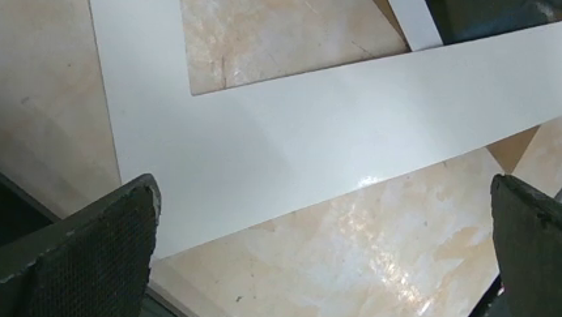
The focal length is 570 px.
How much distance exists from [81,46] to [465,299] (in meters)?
0.219

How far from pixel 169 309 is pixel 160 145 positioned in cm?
5.0

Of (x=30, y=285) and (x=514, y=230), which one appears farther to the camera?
(x=514, y=230)

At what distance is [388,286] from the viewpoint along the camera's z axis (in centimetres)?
24.9

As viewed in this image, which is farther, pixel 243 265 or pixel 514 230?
pixel 243 265

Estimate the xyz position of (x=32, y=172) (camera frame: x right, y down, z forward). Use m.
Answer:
(-0.067, 0.004, 0.158)

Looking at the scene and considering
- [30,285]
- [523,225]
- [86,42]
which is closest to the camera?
[30,285]

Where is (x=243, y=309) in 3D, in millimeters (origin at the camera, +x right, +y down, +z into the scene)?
(-13, 54, 209)

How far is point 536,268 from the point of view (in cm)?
11.4

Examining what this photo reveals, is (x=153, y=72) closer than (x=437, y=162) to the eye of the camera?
Yes

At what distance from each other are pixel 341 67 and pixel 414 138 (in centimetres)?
5.1

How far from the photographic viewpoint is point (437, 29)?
0.221 metres

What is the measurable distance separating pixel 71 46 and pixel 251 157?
6.8cm

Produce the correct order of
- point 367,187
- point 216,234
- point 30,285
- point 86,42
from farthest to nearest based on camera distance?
point 367,187
point 216,234
point 86,42
point 30,285

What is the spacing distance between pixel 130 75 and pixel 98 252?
0.067 metres

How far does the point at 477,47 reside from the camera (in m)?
0.237

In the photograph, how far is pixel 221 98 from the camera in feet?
0.595

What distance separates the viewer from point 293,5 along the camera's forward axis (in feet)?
0.609

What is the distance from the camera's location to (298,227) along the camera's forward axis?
21.2 cm

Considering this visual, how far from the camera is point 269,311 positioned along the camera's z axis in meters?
0.216

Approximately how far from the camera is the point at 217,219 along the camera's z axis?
0.193m

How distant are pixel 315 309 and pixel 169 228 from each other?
0.076m

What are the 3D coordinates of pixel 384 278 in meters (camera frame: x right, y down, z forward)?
(0.045, 0.052, 0.246)
